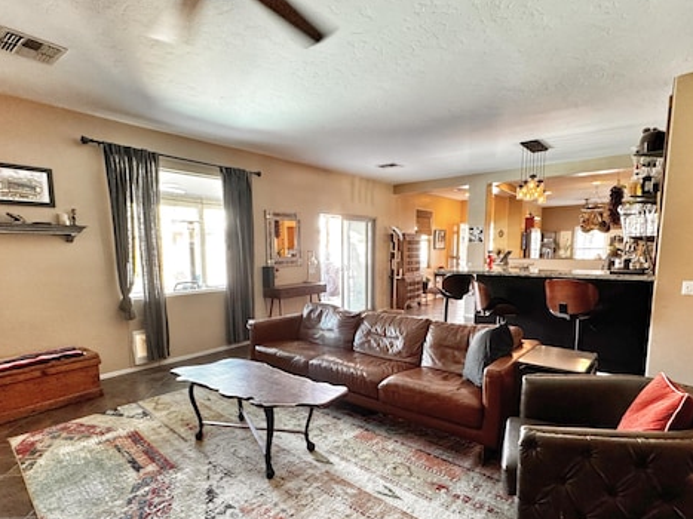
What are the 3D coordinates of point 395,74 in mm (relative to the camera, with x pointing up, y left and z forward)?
(1454, -380, 3266)

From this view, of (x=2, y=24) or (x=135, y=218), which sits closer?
(x=2, y=24)

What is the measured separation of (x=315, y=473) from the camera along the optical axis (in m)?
2.19

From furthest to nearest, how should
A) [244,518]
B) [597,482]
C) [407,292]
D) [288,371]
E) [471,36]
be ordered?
[407,292]
[288,371]
[471,36]
[244,518]
[597,482]

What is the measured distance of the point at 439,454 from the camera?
2455 millimetres

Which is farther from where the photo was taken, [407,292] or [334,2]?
[407,292]

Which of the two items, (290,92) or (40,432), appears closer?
(40,432)

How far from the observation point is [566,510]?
139 centimetres

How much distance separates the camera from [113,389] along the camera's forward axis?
11.8 ft

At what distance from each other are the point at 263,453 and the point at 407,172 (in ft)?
19.4

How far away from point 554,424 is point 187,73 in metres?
3.51

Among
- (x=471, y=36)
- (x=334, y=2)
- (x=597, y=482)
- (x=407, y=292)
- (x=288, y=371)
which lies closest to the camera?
(x=597, y=482)

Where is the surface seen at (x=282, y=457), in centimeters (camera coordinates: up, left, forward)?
(-132, 42, 237)

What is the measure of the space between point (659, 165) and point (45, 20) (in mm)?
4927

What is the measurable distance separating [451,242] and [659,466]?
10.2 metres

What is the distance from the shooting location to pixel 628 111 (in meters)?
4.28

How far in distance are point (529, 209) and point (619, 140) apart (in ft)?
20.4

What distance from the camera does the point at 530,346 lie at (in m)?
2.88

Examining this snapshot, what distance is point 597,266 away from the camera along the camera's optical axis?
701 centimetres

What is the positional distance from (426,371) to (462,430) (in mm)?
609

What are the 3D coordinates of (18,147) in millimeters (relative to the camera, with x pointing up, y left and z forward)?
(1012, 3044, 3516)

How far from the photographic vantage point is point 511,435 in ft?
6.10

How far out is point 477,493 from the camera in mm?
2034
